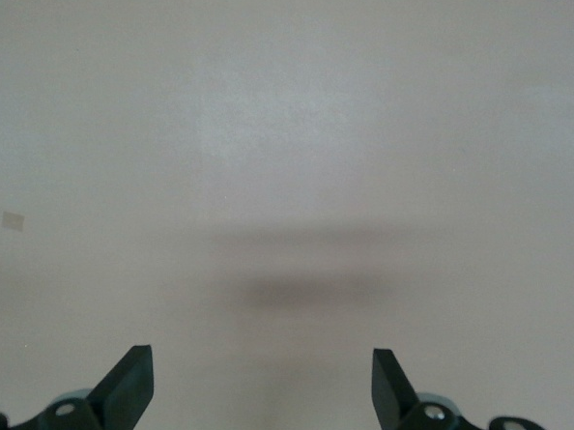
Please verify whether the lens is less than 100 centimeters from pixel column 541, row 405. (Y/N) Y.
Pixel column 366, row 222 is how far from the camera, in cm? Measured from the camera, pixel column 366, row 222 is 54.0 centimeters away.
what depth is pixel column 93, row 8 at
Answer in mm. The estimated depth of pixel column 93, row 8 from the camera is 502 millimeters.
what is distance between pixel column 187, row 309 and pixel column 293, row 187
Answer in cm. As the crow flies, pixel column 187, row 309 to pixel column 293, row 187 is 24.1 centimeters.
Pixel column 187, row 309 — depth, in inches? Along the camera's viewing axis, pixel column 187, row 309 is 22.0 inches out.
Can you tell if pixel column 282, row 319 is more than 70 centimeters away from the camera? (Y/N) N.
